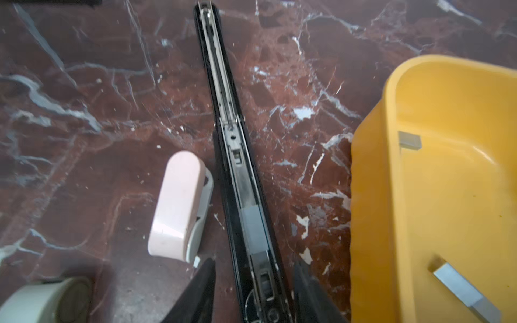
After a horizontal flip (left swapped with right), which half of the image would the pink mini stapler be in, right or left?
Right
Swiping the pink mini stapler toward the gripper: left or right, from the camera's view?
Right
